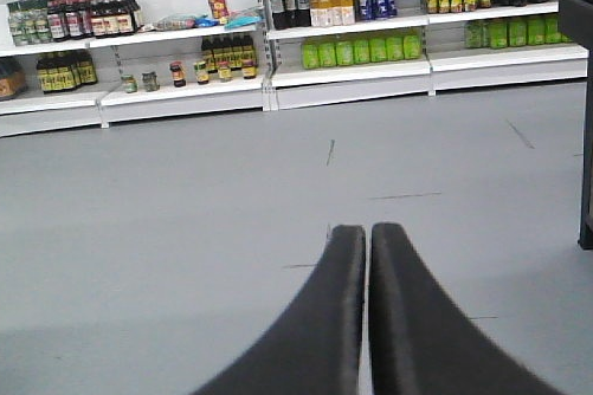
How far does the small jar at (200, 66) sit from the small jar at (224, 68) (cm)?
approximately 12.7 centimetres

